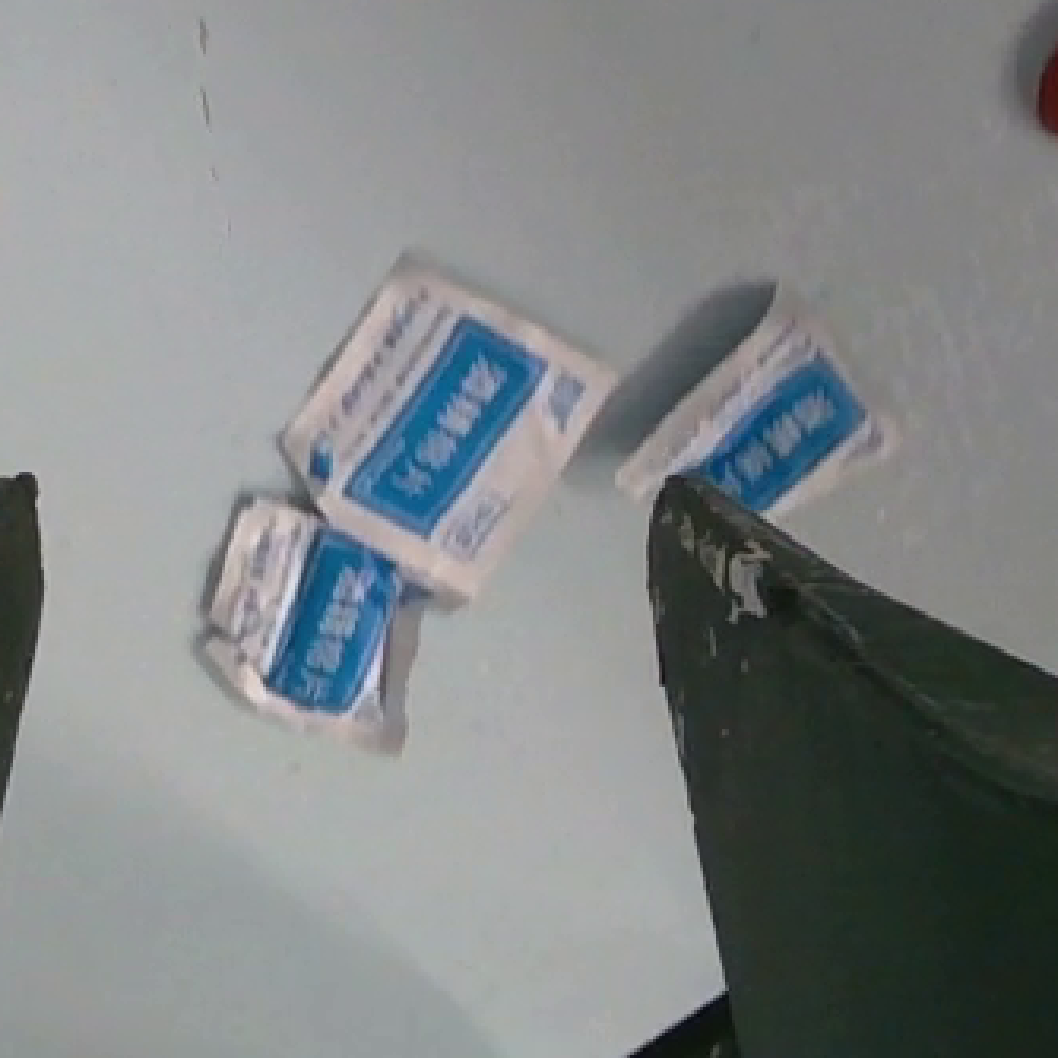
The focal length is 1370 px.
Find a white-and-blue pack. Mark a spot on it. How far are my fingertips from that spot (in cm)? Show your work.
Where the fingertips would meet: pixel (340, 510), depth ≈ 14.9 cm
White-and-blue pack: pixel (432, 435), depth ≈ 24.2 cm
Forward = object depth − fingertip depth = 24.2 − 14.9 = 9.3 cm
Right of the fingertips ≈ 1.5 cm
Down from the fingertips ≈ -0.1 cm
Straight-line distance = √(forward² + right² + down²) = √(9.3² + 1.5² + (-0.1)²) = 9.4 cm
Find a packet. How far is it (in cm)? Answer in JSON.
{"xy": [768, 429], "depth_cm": 26.1}
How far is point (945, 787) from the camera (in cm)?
7.4
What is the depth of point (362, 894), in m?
0.29
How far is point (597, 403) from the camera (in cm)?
25.0
